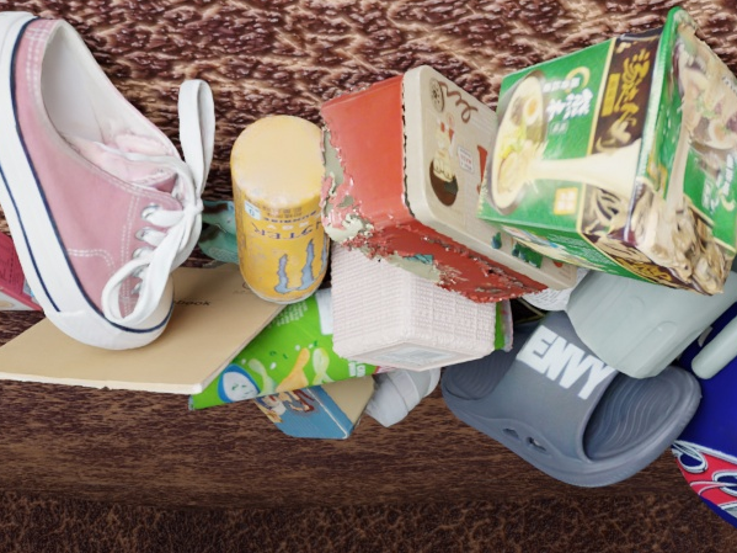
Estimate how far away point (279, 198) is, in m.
0.650
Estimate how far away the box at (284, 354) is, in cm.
89.9
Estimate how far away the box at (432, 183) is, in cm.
63.1
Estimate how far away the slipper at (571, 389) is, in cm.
84.5
